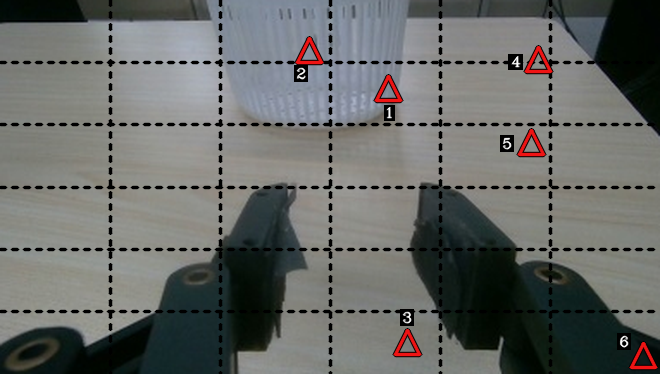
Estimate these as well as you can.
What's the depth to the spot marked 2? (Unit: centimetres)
27.0 cm.
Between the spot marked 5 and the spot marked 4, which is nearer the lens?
The spot marked 5.
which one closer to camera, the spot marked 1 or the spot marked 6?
The spot marked 6.
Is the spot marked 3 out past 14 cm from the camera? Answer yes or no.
Yes.
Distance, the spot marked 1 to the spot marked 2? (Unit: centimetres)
7.6 cm.
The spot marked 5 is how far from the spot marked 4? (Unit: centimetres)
17.0 cm.
